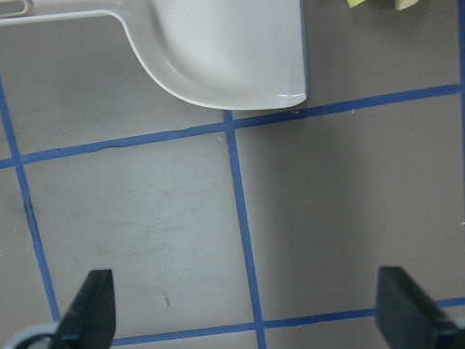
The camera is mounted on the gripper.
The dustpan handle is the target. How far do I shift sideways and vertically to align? Left 17.6 centimeters, then up 13.3 centimeters
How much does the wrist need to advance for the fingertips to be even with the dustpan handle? About 26.0 centimeters
